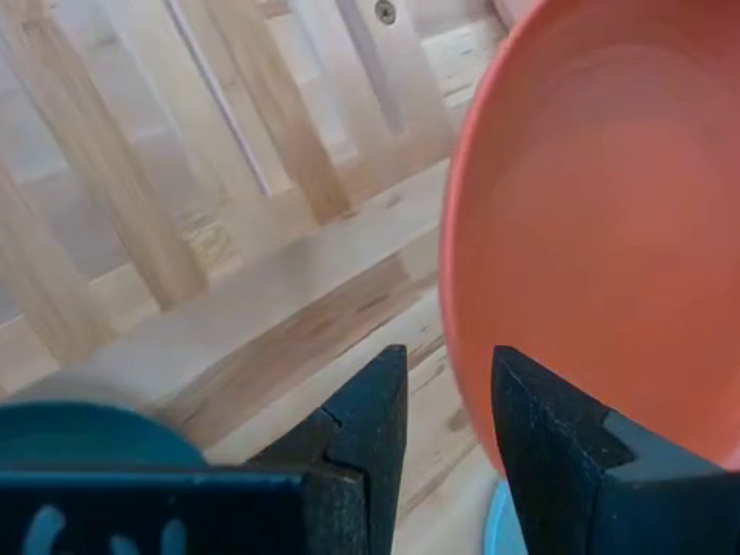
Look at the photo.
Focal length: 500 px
The camera is separated from the surface at (466, 511) by 418 mm.
The camera is separated from the surface at (424, 347) by 396 mm.
The camera is separated from the surface at (662, 358) by 183 mm.
